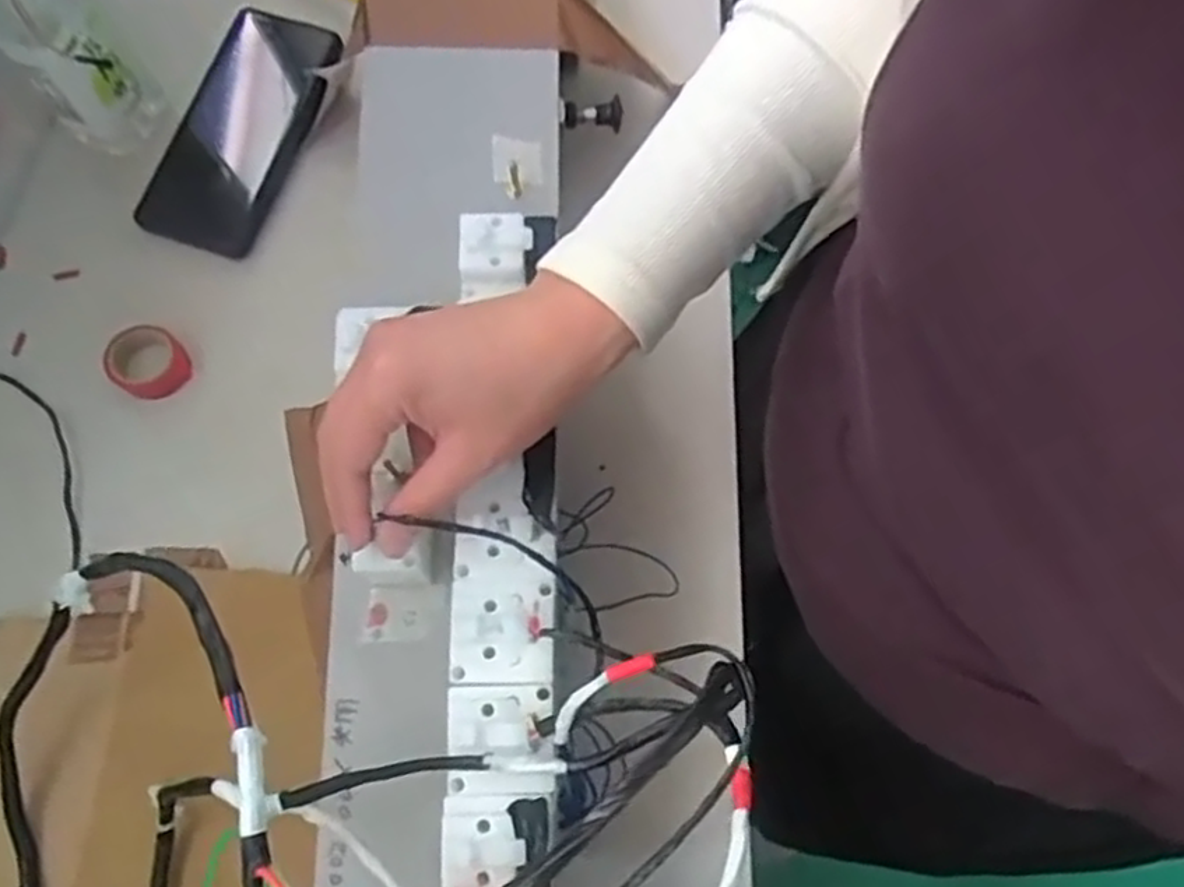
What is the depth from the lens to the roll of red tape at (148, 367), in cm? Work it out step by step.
Opposite edges: (101, 363), (193, 363)
Real size across the view ≈ 5.5 cm
Apparent size = 193 - 101 = 92 px
Focal length ≈ 920 px
Depth = focal length * real size / apparent size = 920 * 5.5 / 92 = 55.0 cm
